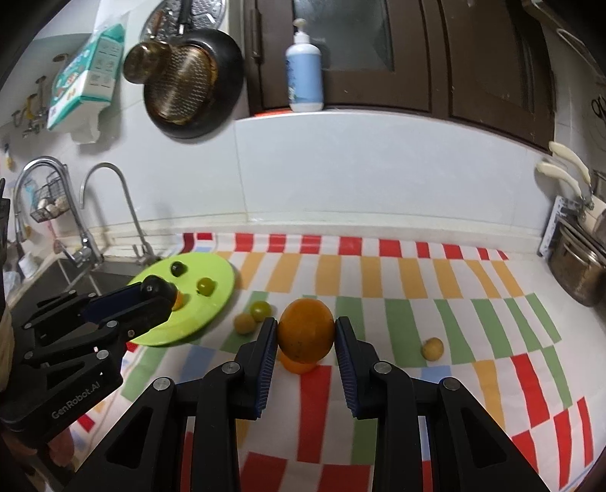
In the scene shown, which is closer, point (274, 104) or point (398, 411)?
point (398, 411)

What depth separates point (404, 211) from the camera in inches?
16.23

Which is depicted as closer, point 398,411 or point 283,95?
point 398,411

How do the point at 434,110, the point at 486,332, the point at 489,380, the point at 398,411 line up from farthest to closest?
the point at 434,110 > the point at 486,332 > the point at 489,380 > the point at 398,411

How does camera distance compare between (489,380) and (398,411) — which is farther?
(489,380)

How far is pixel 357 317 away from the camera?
0.950 feet

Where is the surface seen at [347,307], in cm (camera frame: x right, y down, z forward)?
(6.1, 8.3, 30.5)

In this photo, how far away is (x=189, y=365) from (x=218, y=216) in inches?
12.58

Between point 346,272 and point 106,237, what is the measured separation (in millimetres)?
704

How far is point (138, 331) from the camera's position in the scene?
11.0cm

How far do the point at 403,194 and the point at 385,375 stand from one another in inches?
15.43

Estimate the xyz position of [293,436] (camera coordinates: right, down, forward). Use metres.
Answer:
(-0.010, 0.172, 0.161)

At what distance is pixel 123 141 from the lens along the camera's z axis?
39.6cm

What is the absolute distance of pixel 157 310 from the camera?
0.130 metres

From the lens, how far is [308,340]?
102 millimetres

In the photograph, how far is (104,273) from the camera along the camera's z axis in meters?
0.449

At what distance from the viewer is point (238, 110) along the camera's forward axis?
1.218 feet

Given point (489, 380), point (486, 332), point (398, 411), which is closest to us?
point (398, 411)

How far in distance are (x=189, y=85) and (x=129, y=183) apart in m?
0.311

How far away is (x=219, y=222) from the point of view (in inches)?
18.67

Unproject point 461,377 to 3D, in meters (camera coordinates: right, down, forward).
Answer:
(0.178, 0.144, 0.188)

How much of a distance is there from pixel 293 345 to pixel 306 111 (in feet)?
1.225
